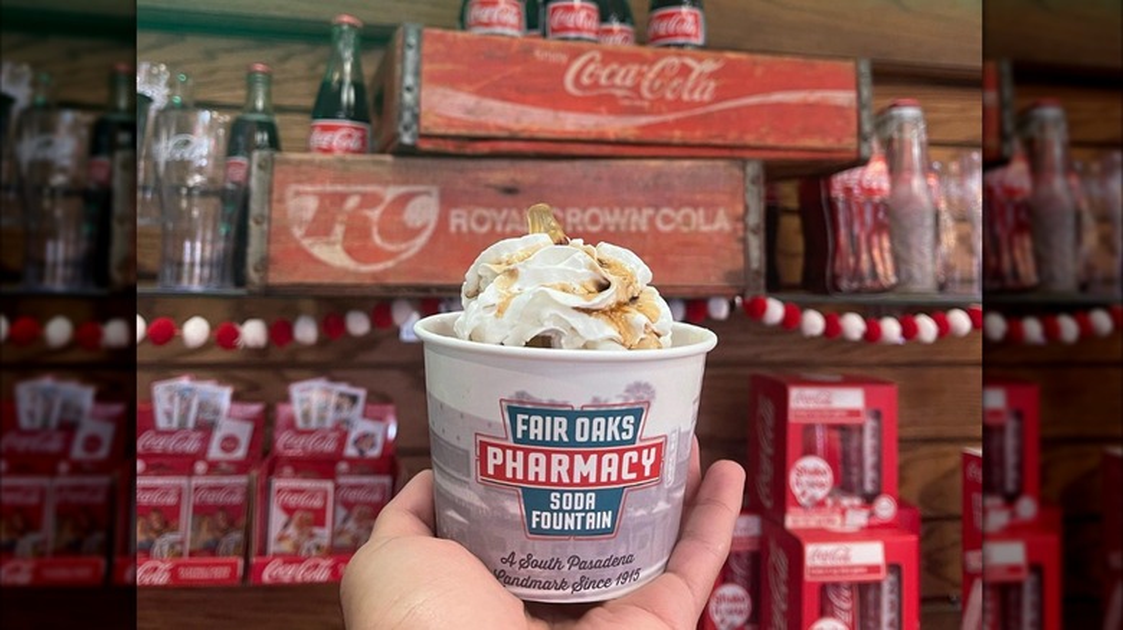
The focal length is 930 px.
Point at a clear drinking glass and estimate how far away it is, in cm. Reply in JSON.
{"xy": [193, 199], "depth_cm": 85.5}
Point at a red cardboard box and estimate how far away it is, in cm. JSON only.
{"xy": [320, 495], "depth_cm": 85.6}
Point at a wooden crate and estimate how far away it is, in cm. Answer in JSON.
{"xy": [490, 209], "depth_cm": 82.5}
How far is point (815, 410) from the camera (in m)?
0.885
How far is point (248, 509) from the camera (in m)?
0.857
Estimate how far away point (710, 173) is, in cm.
85.0
